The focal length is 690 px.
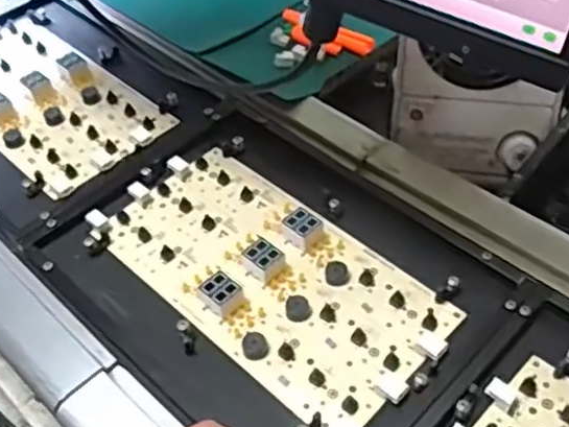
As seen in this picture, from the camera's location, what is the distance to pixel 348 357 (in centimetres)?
45.3

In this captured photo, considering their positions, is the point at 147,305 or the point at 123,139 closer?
the point at 147,305

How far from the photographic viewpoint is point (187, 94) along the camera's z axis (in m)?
0.63

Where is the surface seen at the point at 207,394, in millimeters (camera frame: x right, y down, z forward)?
(-48, 113, 431)

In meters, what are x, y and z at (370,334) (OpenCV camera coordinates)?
(0.057, 0.081, 0.463)

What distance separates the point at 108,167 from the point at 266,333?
0.710 ft

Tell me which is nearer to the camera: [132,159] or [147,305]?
[147,305]

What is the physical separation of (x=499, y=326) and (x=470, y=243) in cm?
7.2

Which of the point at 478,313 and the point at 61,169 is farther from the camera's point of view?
the point at 61,169

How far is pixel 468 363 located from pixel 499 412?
0.114 ft

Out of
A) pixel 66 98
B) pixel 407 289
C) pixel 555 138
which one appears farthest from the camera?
pixel 66 98

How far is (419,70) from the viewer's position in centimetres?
59.6

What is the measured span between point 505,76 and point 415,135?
0.09 meters

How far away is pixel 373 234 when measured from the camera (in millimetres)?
525

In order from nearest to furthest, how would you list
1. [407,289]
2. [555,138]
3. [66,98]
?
[407,289] < [555,138] < [66,98]

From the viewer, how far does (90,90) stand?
65.5 centimetres

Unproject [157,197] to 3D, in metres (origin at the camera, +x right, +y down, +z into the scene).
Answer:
(-0.103, -0.013, 0.560)

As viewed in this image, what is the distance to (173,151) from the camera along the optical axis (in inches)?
23.27

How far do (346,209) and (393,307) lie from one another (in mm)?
95

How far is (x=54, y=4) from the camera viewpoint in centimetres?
76.1

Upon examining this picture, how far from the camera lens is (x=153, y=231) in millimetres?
538

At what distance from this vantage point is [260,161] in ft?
1.92

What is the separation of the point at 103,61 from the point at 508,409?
1.636 ft
